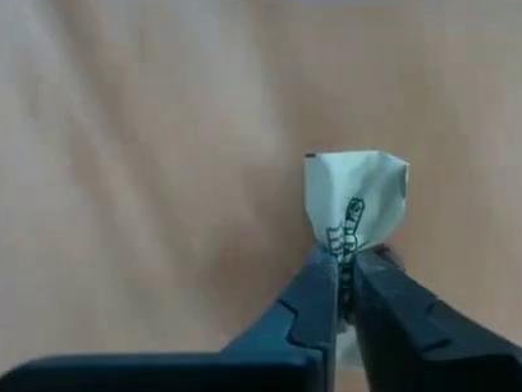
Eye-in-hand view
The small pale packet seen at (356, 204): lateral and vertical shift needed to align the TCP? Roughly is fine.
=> The offset is 2 millimetres right and 18 millimetres up.
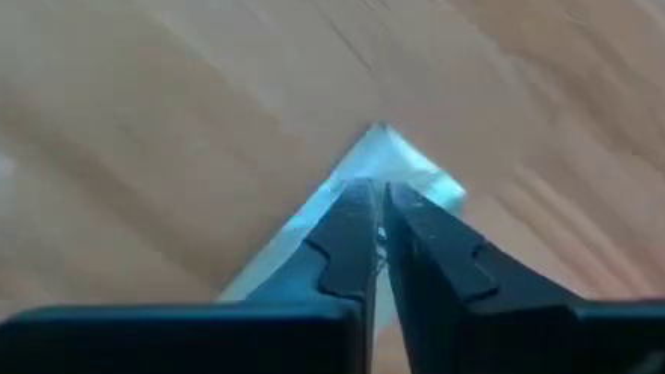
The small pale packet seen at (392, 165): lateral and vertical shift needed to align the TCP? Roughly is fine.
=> The offset is 3 millimetres right and 3 millimetres up.
